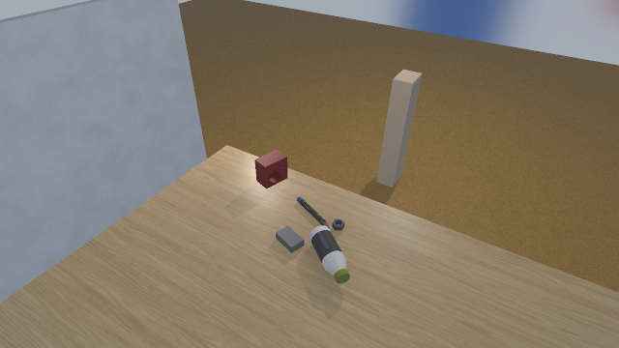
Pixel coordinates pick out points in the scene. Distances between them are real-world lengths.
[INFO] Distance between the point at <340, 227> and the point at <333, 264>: 14 cm
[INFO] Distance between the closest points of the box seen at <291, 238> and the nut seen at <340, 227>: 9 cm
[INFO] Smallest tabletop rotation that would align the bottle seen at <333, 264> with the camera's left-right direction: 69 degrees
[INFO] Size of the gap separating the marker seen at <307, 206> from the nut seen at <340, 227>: 1 cm
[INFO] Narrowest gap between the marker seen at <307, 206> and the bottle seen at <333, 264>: 2 cm
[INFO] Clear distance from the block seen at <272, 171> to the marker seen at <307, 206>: 9 cm
